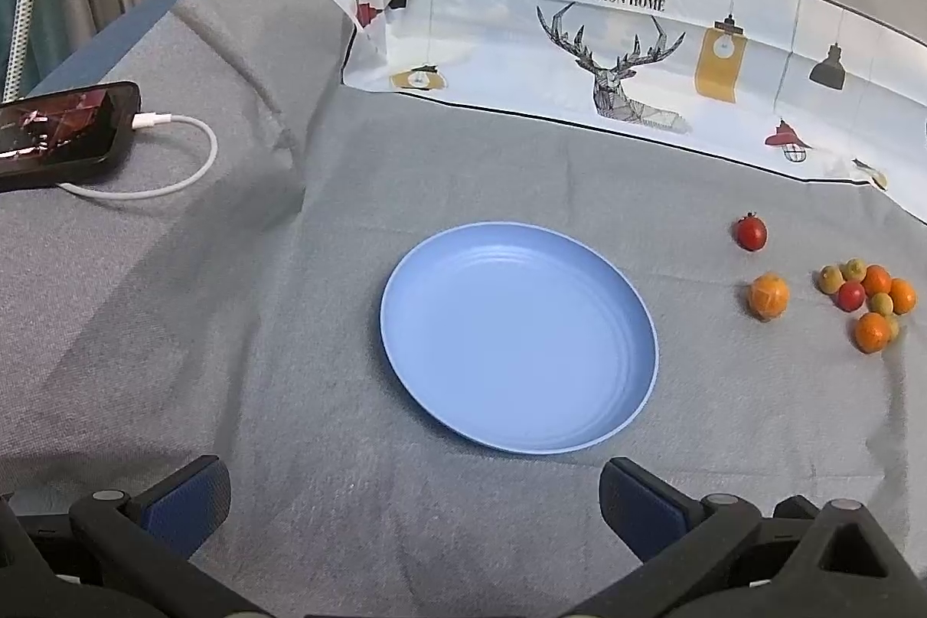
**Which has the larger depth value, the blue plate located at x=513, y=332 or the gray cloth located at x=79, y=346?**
That would be the blue plate.

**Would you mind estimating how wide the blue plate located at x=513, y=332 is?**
About 19.4 centimeters.

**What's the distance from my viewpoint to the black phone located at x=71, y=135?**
Looks like 25.4 centimeters.

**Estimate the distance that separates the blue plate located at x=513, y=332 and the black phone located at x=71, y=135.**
Around 31.1 centimeters, point to point.

